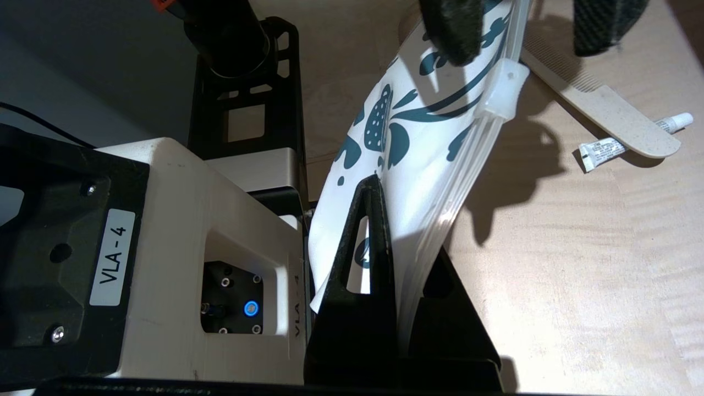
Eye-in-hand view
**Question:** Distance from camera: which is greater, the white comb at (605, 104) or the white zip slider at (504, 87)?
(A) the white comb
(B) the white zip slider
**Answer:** (A) the white comb

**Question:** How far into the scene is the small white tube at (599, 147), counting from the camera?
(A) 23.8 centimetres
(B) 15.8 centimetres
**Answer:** (A) 23.8 centimetres

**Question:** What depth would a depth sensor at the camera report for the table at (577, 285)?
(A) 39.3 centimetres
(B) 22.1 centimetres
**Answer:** (B) 22.1 centimetres

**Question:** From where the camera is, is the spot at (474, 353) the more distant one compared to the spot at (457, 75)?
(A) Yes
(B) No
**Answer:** (B) No

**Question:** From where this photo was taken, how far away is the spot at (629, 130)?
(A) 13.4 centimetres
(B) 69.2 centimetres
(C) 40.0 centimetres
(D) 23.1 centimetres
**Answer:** (D) 23.1 centimetres

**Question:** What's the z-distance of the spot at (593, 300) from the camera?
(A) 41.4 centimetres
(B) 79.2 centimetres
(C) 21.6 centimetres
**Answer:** (C) 21.6 centimetres

